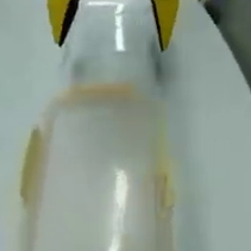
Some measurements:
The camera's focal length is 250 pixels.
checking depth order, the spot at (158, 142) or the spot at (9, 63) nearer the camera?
The spot at (158, 142).
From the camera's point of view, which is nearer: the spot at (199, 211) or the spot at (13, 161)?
The spot at (199, 211).
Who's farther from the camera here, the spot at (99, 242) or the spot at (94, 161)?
The spot at (94, 161).
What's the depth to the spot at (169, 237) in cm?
17.0 cm.
